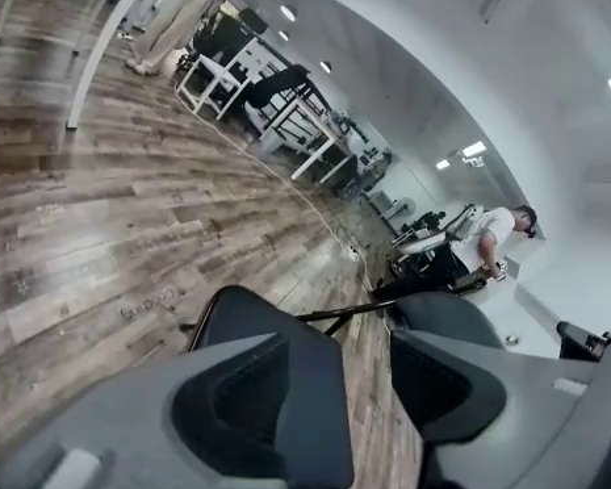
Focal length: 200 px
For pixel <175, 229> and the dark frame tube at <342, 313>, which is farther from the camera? Pixel <175, 229>, I'd say.
